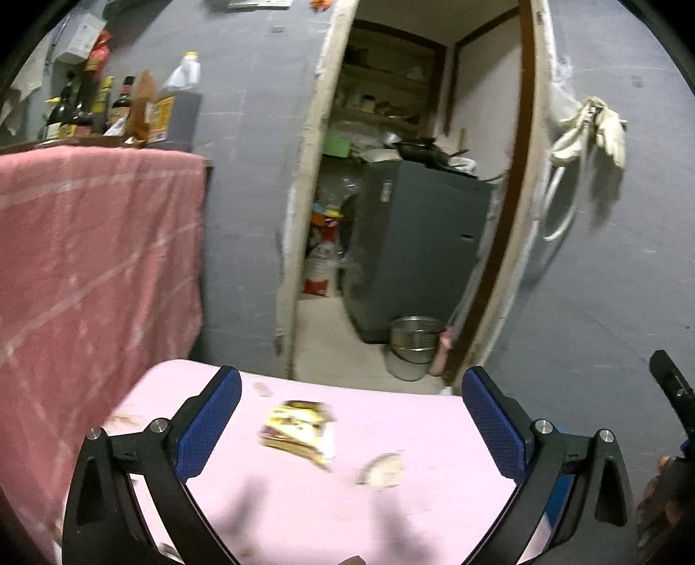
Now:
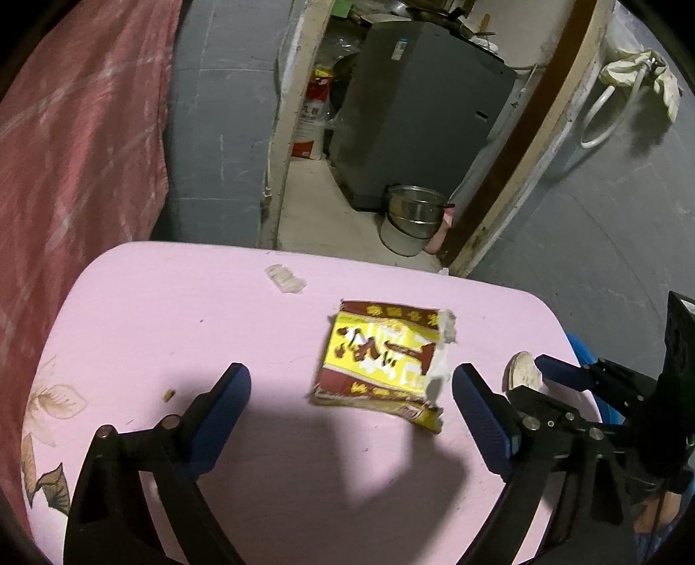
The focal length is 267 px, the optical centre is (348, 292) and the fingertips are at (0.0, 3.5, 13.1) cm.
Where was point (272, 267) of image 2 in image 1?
[257, 383]
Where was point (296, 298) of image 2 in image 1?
[265, 399]
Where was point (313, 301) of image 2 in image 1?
[275, 401]
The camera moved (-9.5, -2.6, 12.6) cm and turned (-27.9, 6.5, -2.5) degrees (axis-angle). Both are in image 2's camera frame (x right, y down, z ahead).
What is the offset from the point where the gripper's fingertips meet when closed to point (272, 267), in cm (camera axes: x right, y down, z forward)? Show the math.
Match in image 1: (257, 383)
Lens distortion: too large to triangulate
Depth by eye ~ 16.2 cm
Right of the camera ~ -4.8 cm
Down from the camera ~ -1.6 cm
Offset = (right, down, depth) - fingertips = (-4.8, -1.6, 16.2) - (0.0, 3.5, 13.1) = (-4.8, -5.1, 3.1) cm
Between the fingers? no
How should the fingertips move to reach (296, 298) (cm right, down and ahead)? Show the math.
Match in image 1: (265, 399)
Lens distortion: too large to triangulate
Depth by eye ~ 15.4 cm
Right of the camera = (x - centre x) * depth / focal length = (296 - 348) * 15.4 / 267 = -3.0 cm
Down from the camera = (y - centre y) * depth / focal length = (298 - 292) * 15.4 / 267 = 0.3 cm
Offset = (right, down, depth) - fingertips = (-3.0, 0.3, 15.4) - (0.0, 3.5, 13.1) = (-3.0, -3.2, 2.3) cm
Between the fingers? no
